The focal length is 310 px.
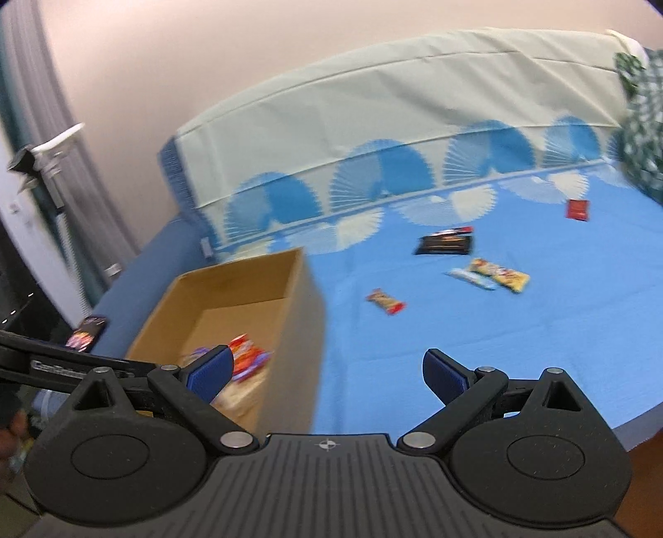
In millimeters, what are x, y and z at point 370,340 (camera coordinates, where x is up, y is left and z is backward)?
(-100, -65, -479)

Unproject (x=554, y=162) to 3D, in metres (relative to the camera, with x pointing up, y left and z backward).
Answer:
(0.312, -0.612, -0.633)

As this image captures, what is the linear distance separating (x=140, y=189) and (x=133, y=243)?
23.2 centimetres

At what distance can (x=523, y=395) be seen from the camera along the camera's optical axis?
76 mm

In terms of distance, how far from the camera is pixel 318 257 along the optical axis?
0.728 m

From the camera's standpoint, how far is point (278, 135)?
71.6 cm

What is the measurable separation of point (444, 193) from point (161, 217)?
0.995 m

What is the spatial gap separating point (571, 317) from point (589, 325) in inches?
1.32

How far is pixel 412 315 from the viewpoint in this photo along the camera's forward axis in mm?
491

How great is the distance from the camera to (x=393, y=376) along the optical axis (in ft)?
1.347

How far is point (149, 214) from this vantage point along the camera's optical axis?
1049 mm

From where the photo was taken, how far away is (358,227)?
756 mm

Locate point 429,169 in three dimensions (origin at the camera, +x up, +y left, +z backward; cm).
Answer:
(27.0, -25.3, -71.9)

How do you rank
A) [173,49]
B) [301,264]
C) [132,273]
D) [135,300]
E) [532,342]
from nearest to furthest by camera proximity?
1. [532,342]
2. [301,264]
3. [135,300]
4. [132,273]
5. [173,49]

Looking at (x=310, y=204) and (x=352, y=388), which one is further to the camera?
(x=310, y=204)

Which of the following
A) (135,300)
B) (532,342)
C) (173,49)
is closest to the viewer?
(532,342)

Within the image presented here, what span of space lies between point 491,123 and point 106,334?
3.174 ft

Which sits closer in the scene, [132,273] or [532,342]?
[532,342]

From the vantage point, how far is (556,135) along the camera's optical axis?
60.7 centimetres

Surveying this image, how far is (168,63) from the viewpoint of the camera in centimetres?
71.0

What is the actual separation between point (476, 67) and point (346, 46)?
1.165ft

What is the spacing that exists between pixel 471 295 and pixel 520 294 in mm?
85

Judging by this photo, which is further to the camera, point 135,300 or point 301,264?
point 135,300
